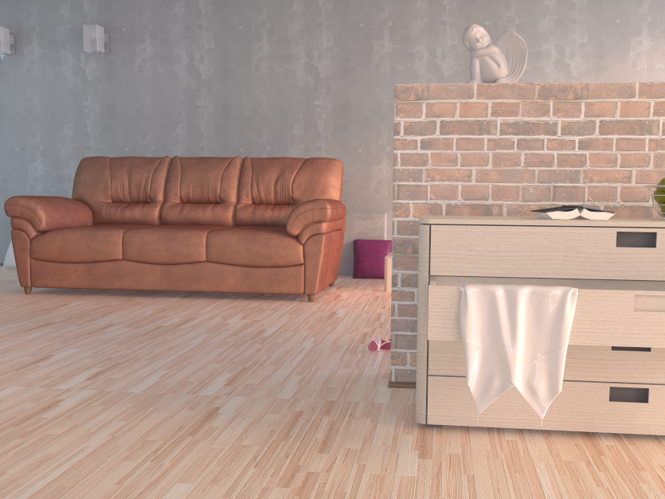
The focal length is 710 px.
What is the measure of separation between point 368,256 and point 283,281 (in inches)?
57.8

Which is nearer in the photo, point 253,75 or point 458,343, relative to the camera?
point 458,343

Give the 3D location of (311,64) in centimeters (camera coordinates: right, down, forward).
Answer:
(-18, -158, 611)

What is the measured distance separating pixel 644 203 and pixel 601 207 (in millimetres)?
139

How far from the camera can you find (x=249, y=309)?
421cm

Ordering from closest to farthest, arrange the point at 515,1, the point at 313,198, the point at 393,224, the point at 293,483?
the point at 293,483 → the point at 393,224 → the point at 313,198 → the point at 515,1

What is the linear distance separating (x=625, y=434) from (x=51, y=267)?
152 inches

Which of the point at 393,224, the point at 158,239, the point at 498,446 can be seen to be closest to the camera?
the point at 498,446

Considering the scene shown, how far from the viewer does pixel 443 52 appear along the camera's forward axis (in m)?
5.93

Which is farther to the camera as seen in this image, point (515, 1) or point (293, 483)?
point (515, 1)

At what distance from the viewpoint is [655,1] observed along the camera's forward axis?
18.5 feet

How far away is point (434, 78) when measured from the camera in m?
5.96

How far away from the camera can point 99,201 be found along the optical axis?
17.6ft

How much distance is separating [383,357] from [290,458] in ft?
3.88

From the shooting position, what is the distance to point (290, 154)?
619cm

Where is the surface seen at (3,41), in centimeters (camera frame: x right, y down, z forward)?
(-289, -183, 637)

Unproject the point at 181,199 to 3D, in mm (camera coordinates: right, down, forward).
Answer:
(-1120, -371, 5296)

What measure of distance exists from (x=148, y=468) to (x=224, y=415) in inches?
17.1

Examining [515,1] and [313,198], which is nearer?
[313,198]

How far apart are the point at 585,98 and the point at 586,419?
1054 millimetres

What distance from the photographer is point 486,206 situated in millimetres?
2396

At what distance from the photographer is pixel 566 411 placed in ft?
6.41

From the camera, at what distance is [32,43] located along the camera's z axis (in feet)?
21.3
